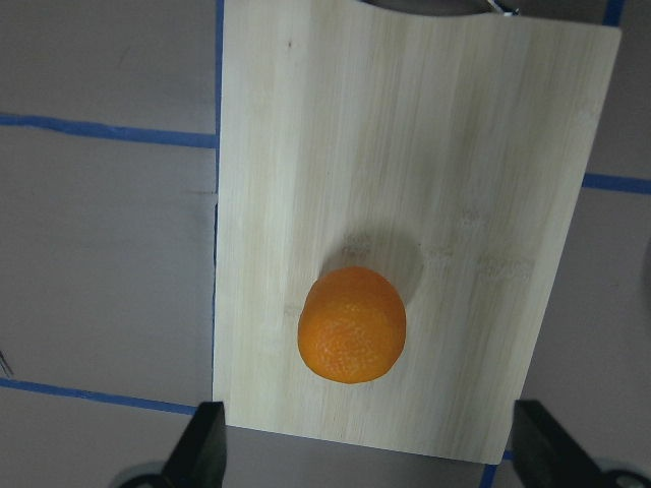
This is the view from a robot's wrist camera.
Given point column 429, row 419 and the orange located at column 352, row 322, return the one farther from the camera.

point column 429, row 419

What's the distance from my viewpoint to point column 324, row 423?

37 centimetres

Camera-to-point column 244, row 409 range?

37 centimetres

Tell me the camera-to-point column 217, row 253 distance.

33 centimetres

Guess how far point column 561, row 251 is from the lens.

30 centimetres

